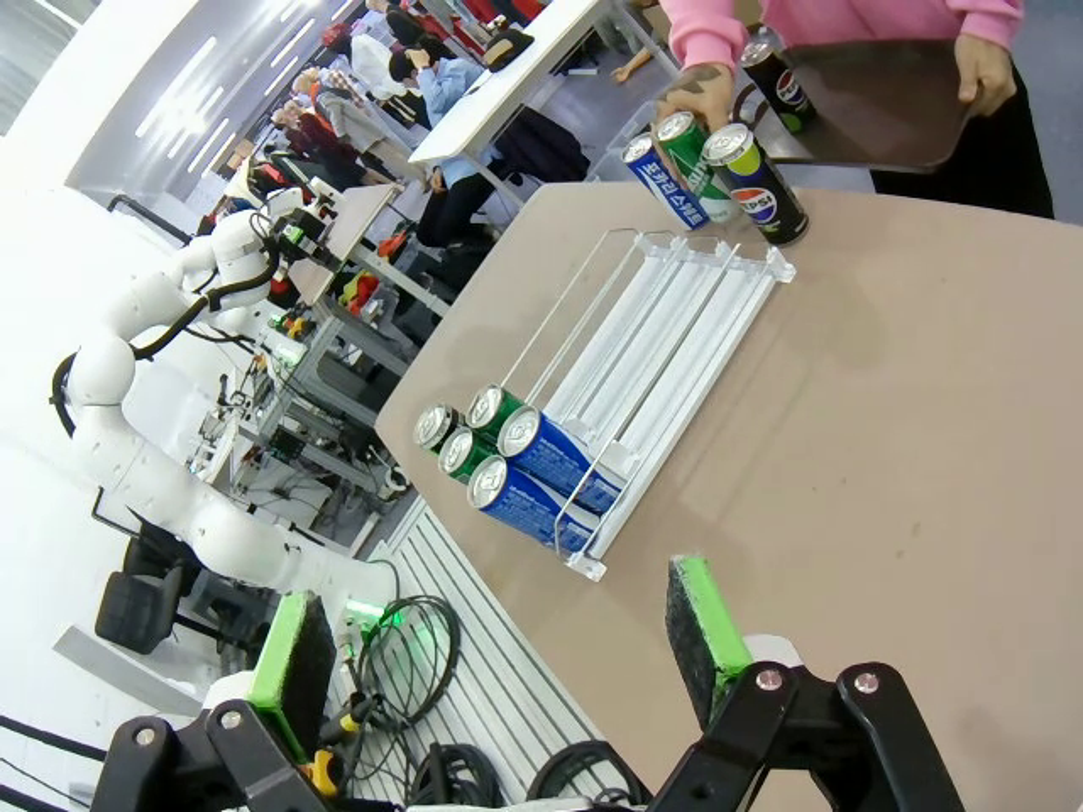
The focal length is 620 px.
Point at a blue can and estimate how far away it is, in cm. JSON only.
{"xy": [501, 491], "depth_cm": 52.9}
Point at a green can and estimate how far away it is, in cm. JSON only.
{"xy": [682, 136], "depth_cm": 62.6}
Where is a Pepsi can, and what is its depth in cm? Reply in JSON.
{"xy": [735, 153], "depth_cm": 54.3}
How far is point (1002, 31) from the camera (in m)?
0.44
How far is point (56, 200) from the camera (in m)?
2.88
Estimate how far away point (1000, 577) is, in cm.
32.2
